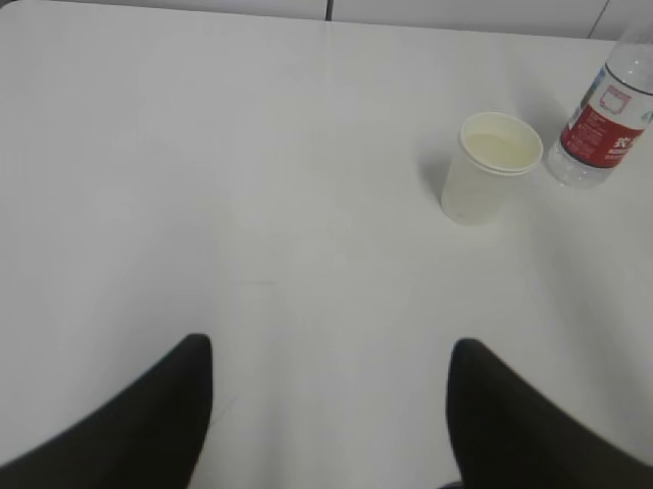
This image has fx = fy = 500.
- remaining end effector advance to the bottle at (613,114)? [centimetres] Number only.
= 33.4
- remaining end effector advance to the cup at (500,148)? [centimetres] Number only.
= 30.8
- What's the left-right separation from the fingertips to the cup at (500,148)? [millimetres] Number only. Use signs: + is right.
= 138
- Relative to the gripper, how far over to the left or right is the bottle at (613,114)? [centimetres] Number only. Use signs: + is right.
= 23.8
